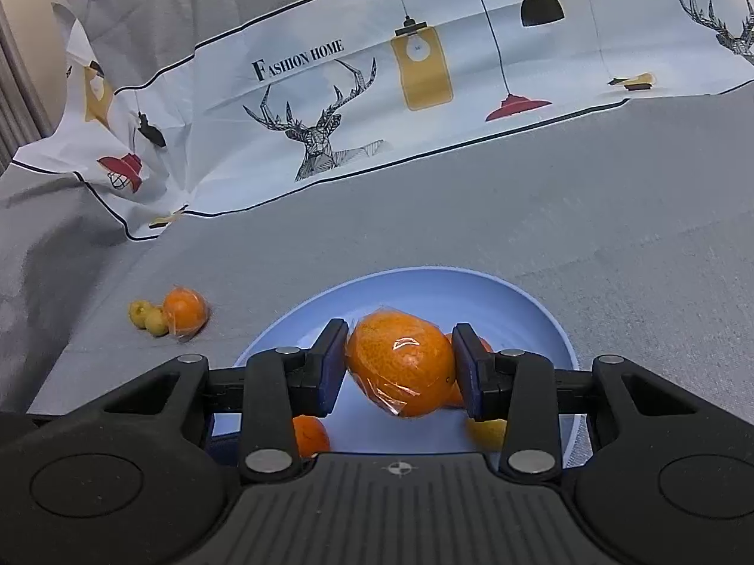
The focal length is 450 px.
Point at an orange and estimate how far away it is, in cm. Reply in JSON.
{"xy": [400, 358], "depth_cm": 12.2}
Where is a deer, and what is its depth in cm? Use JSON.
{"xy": [320, 156], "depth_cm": 56.1}
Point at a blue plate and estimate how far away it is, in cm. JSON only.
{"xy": [443, 296], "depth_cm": 27.1}
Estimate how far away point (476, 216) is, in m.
0.355
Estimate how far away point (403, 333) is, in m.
0.128
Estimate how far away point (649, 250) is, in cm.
26.0
